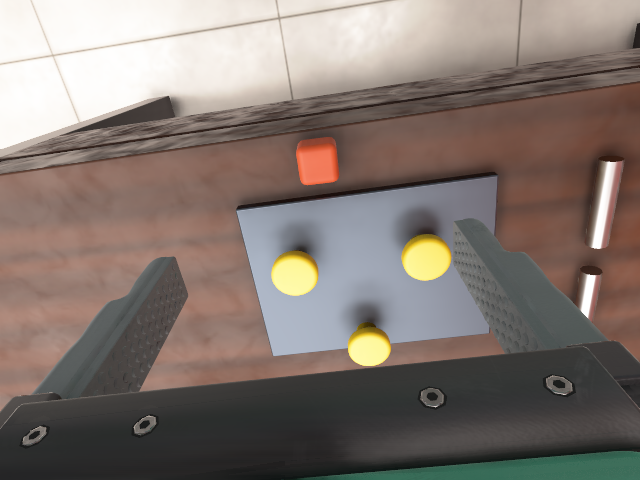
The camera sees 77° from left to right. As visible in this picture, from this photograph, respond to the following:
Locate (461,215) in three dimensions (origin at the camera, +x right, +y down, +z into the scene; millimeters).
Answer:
(109, -19, 312)

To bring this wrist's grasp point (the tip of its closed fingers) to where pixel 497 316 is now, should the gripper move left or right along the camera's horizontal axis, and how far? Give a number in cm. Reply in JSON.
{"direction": "right", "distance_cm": 5.5}

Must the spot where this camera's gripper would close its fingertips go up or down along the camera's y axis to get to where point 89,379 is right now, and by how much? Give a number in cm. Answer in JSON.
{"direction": "down", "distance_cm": 2.8}

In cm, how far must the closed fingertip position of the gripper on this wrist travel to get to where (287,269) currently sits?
14.0

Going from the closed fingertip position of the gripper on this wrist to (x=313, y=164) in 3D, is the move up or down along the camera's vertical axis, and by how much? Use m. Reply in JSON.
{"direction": "up", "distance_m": 0.060}

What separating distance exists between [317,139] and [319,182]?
0.031 meters

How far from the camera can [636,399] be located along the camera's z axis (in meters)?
0.077

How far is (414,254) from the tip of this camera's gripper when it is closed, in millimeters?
149

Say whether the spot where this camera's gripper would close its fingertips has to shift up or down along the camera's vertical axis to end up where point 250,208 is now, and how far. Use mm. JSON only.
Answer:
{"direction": "up", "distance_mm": 32}

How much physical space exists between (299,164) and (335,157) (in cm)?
2.5

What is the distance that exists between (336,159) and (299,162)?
0.025 meters

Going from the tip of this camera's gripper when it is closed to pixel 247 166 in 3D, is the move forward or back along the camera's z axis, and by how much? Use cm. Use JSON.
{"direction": "forward", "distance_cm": 14.1}

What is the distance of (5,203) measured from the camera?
1.051 ft

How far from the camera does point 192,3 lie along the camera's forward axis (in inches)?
39.51

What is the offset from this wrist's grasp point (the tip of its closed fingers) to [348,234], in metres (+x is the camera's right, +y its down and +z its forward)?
(0.025, -0.012, 0.155)

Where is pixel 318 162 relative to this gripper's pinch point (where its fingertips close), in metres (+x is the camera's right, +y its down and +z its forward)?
(0.001, -0.061, 0.111)

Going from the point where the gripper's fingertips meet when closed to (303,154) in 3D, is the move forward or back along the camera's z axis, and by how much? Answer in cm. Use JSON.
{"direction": "forward", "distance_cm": 10.9}

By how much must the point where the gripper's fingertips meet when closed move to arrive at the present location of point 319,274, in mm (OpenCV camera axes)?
(2, 21, 171)

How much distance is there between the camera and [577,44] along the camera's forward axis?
3.408 ft

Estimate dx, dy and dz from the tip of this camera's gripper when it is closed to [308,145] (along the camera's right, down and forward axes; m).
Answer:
(-0.006, -0.072, 0.110)
